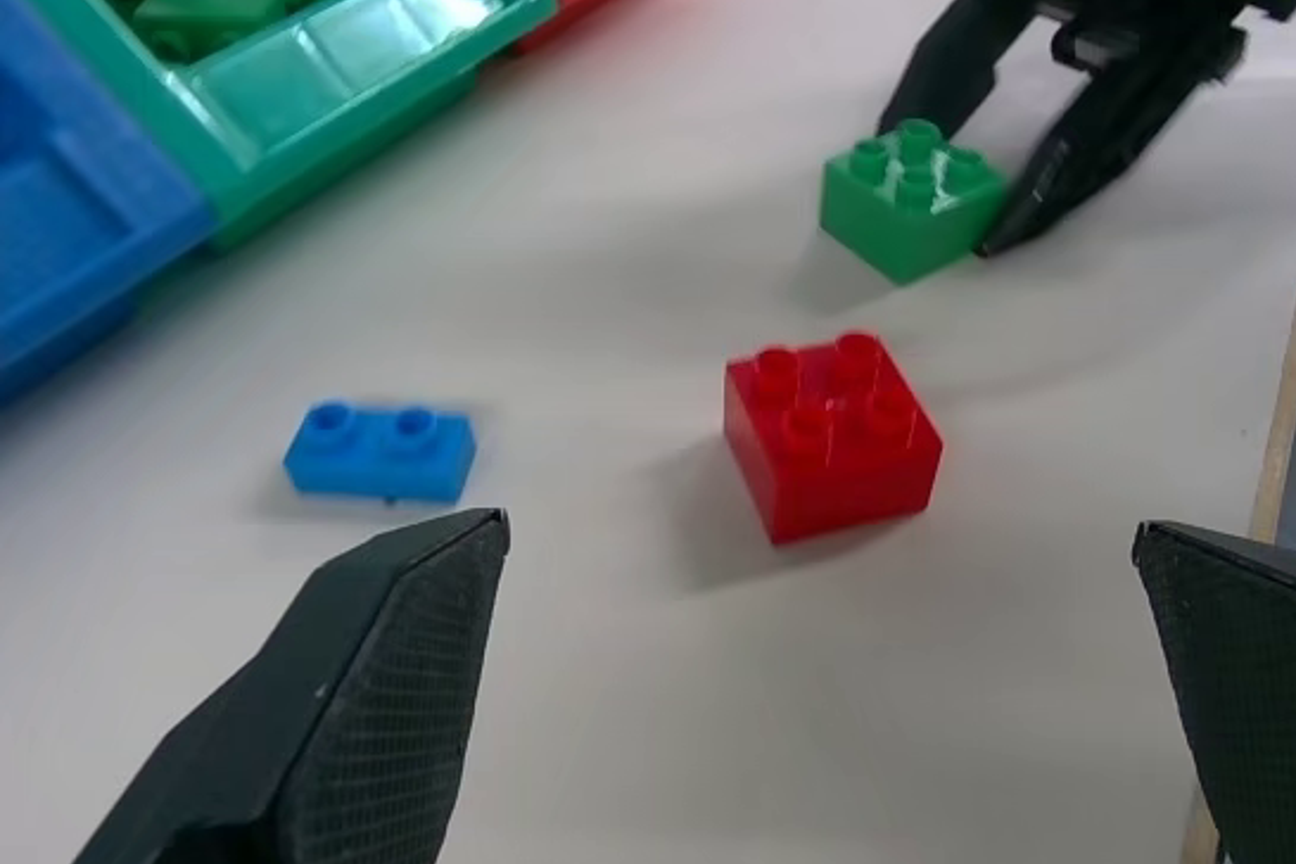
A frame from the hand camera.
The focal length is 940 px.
(1) Toward the green block at (910, 200): must the small blue block at (414, 452) shift left or right in the frame?
Solution: Right
(2) How far should the green block at (910, 200) move left/right, up/down and forward/back, in the camera's frame, to reach where the red block at (836, 445) is?
Solution: Left by 22 mm, down by 60 mm, back by 49 mm
(3) To land on the green block at (910, 200), should the small blue block at (414, 452) move up or down on screen?
Solution: Up
(4) Fingers open to 70 mm. Is the green block at (910, 200) narrow enough for them? Write 1 for yes and 0 for no.
Solution: 1
